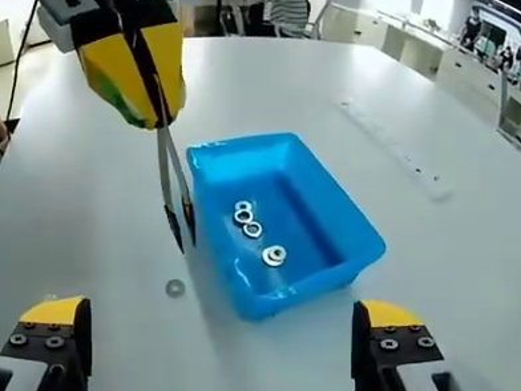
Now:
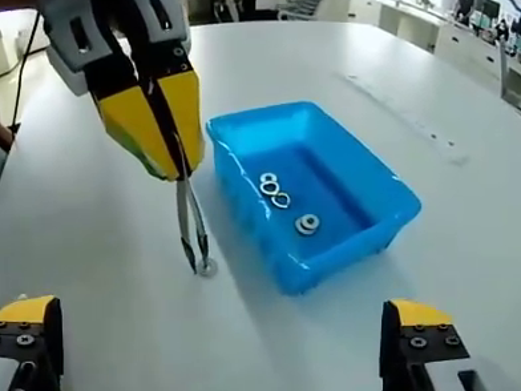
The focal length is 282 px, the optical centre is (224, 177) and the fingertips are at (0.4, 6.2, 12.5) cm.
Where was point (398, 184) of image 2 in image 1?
[366, 225]
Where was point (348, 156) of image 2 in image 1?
[323, 192]
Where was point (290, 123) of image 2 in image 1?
[271, 152]
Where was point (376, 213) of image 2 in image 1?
[344, 251]
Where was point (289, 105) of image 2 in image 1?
[271, 136]
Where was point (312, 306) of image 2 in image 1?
[271, 335]
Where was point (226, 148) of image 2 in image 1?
[204, 174]
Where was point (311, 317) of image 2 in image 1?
[269, 345]
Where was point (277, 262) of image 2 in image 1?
[239, 291]
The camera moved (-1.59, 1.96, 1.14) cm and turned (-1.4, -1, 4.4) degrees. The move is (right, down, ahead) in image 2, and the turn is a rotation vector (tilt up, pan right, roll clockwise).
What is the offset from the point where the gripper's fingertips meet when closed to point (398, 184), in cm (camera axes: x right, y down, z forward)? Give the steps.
Same point in image 1: (366, 225)
Lens distortion: too large to triangulate
Depth ≈ 19.5 cm
Right of the camera ≈ 13.9 cm
Down from the camera ≈ 0.5 cm
From the fingertips = (right, down, depth) - fingertips = (13.9, 0.5, 19.5) - (0.4, 6.2, 12.5) = (13.5, -5.7, 7.0) cm
Would the fingertips close on that exact spot? no
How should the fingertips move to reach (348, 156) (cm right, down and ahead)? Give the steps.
Same point in image 1: (323, 192)
Lens distortion: too large to triangulate
Depth ≈ 24.5 cm
Right of the camera ≈ 11.6 cm
Down from the camera ≈ -2.0 cm
From the fingertips = (right, down, depth) - fingertips = (11.6, -2.0, 24.5) - (0.4, 6.2, 12.5) = (11.2, -8.2, 12.0) cm
Would the fingertips close on that exact spot? no
